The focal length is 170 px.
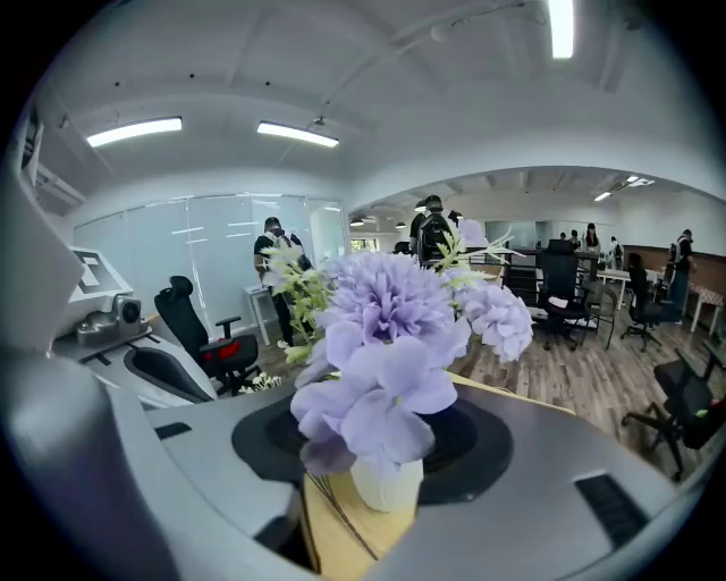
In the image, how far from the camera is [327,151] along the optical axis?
337.4 cm

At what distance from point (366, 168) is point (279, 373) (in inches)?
174.21

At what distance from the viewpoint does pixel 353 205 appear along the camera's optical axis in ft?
13.684

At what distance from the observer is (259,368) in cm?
169.0

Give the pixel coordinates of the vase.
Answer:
(389, 481)

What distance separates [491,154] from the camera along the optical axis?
6.328 ft

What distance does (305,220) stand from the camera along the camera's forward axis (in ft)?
11.643

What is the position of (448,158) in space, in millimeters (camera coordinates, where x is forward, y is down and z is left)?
(2392, -2383, -1425)

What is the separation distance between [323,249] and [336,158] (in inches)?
92.91

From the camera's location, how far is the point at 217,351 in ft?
3.262

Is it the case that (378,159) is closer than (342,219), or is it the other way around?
(378,159)

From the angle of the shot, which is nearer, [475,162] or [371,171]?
[475,162]

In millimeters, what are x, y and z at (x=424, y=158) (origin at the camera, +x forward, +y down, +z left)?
(2659, -2557, -1081)

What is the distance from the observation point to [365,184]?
12.254 feet

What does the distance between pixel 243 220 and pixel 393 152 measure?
3.298 meters

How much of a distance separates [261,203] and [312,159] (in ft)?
5.291

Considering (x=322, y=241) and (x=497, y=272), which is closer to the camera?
(x=497, y=272)

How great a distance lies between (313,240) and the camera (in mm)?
3764
